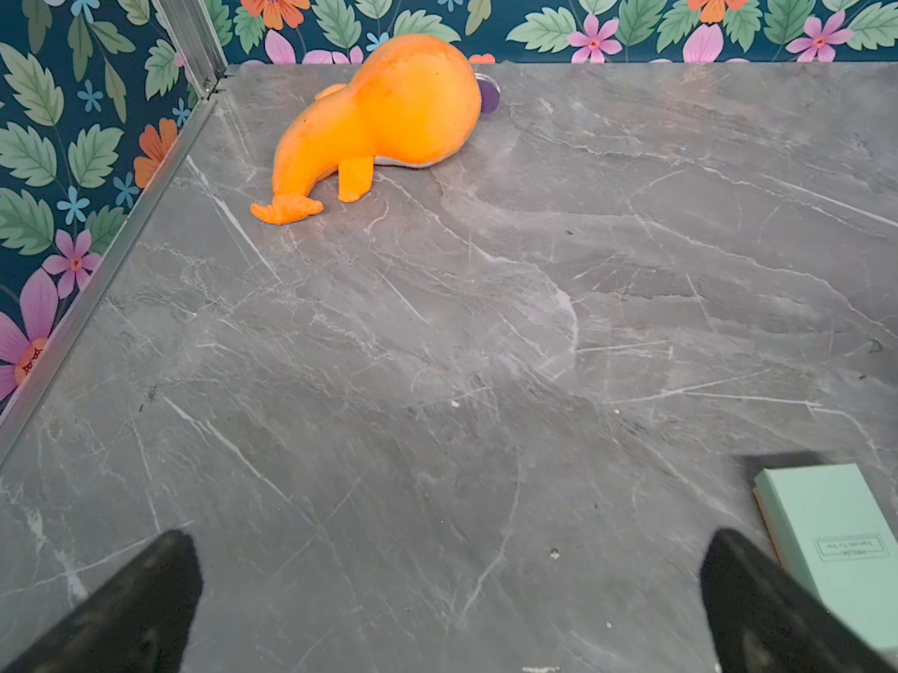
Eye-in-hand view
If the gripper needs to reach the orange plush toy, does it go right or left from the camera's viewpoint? left
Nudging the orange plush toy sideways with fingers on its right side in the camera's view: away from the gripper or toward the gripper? away from the gripper
